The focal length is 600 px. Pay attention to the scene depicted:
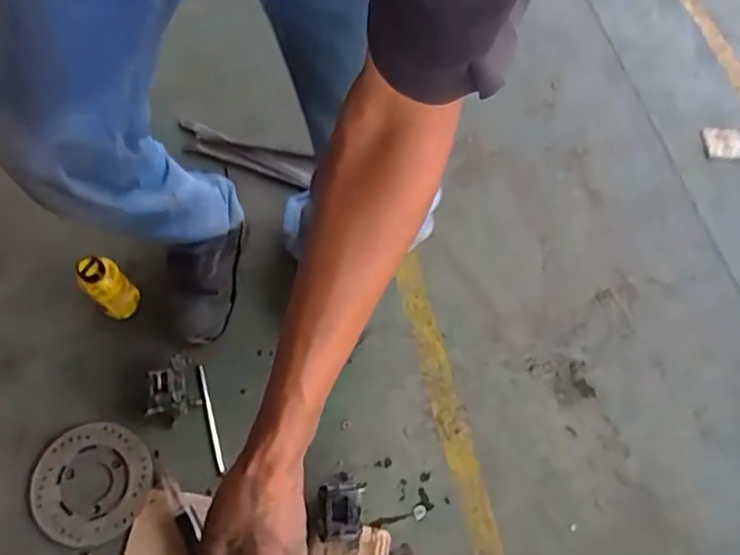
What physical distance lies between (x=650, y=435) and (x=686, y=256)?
0.342 meters

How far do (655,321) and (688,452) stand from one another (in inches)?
9.24

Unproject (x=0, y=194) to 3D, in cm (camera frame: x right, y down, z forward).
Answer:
(-69.4, -15.6, 111.1)

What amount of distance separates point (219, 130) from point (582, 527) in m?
0.944

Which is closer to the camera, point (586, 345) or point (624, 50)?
point (586, 345)

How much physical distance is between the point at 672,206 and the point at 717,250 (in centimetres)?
11.5

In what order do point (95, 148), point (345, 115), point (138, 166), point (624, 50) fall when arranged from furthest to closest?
point (624, 50)
point (138, 166)
point (95, 148)
point (345, 115)

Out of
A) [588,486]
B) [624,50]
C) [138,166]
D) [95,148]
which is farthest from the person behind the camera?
[624,50]

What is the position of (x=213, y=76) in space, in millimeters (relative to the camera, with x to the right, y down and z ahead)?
(-303, -389, 1150)

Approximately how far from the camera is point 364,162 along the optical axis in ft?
1.231

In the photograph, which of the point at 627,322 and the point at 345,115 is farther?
the point at 627,322

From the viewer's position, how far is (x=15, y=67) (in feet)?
1.787

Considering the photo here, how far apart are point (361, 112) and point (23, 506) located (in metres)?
0.860

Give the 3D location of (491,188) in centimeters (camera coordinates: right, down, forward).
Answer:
(22.9, -16.8, 113.2)

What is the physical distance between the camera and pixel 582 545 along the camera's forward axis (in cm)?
92.2

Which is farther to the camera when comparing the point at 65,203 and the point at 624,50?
the point at 624,50

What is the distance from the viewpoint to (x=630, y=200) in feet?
3.951

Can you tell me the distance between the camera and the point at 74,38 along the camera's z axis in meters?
0.548

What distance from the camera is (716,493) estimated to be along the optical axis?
0.985 m

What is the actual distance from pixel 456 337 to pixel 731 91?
0.814 m

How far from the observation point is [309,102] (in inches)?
22.72

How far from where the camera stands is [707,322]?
1.084 m

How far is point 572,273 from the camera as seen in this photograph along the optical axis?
1108mm
